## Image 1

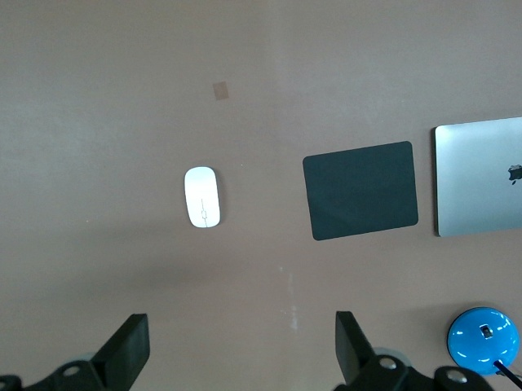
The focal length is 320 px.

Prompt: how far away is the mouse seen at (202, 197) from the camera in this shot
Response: 22.8in.

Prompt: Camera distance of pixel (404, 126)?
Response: 22.9in.

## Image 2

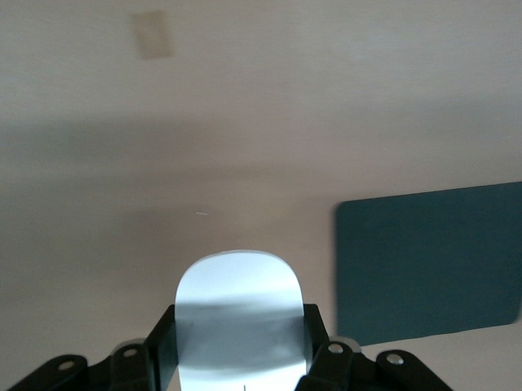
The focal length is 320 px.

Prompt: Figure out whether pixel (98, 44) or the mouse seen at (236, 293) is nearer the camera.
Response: The mouse seen at (236, 293).

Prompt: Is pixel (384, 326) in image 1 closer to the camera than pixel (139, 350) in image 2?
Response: Nope.

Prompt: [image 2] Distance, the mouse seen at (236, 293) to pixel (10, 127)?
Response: 8.3in.

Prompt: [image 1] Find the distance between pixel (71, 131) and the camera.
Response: 22.2in.

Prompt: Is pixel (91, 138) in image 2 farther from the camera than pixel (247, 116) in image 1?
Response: Nope.

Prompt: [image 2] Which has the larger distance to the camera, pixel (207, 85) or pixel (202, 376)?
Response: Pixel (207, 85).

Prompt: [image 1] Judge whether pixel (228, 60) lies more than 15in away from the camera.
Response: Yep.

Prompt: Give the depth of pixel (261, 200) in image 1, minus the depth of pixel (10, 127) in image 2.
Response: 14.5in.

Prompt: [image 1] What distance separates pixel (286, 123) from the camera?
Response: 22.6in.

